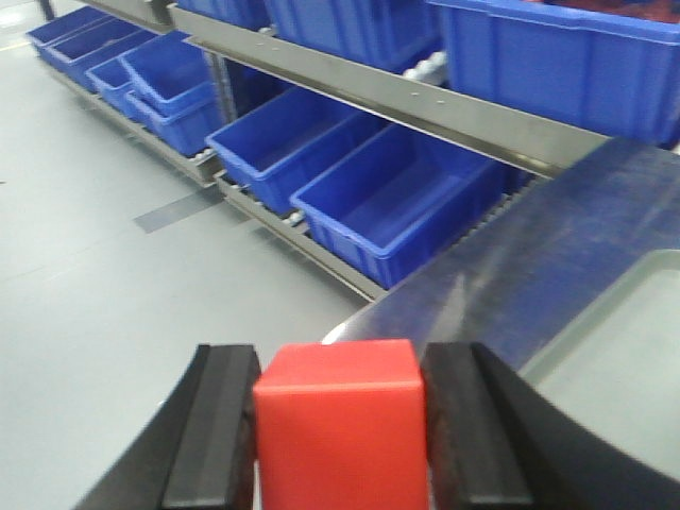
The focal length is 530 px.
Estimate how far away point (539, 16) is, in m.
0.72
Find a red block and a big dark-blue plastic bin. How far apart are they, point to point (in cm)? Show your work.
Red block: pixel (341, 406), depth ≈ 10.0 cm
Big dark-blue plastic bin: pixel (407, 193), depth ≈ 142.4 cm
Offset in the image plane ≈ 23.4 cm
Depth offset = 142.4 − 10.0 = 132.4 cm
Straight-line distance = √(offset in the image plane² + depth offset²) = √(23.4² + 132.4²) = 134.5 cm
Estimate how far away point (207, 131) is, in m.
1.86
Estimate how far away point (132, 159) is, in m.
2.31
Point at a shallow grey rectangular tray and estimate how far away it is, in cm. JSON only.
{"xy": [608, 371], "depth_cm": 39.8}
